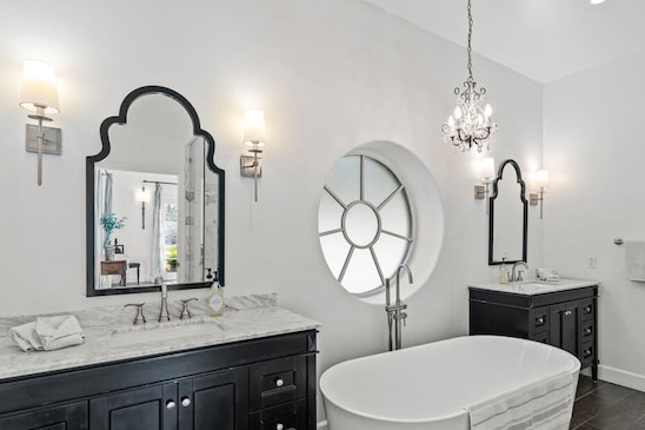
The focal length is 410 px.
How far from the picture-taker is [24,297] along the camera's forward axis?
1933 mm

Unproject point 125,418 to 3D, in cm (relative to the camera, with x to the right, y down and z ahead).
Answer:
(-76, 79, 161)

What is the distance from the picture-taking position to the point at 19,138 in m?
1.94

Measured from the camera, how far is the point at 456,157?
357cm

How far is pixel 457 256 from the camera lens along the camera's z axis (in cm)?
353

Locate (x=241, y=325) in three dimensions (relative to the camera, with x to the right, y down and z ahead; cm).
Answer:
(-40, 55, 204)

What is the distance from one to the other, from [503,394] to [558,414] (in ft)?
1.73

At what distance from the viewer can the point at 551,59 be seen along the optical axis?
3.81 metres

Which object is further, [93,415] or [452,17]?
[452,17]

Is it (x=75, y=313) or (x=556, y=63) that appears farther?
(x=556, y=63)

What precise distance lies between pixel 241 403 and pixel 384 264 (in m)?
1.99

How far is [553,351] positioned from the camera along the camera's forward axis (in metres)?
2.74

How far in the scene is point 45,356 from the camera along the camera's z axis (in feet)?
5.19

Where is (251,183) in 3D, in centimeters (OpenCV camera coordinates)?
(-43, -19, 251)

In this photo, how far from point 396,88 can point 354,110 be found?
1.53 ft

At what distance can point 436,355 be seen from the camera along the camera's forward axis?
289 centimetres

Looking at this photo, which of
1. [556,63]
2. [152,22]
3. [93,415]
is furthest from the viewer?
[556,63]

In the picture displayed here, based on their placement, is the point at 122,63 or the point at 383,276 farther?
the point at 383,276

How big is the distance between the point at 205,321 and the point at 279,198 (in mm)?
864

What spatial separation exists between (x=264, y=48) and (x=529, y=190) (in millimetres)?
3086

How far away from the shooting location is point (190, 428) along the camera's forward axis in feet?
5.67

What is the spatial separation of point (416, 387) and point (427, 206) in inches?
60.3

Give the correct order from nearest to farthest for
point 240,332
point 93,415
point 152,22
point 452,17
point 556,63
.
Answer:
point 93,415 → point 240,332 → point 152,22 → point 452,17 → point 556,63
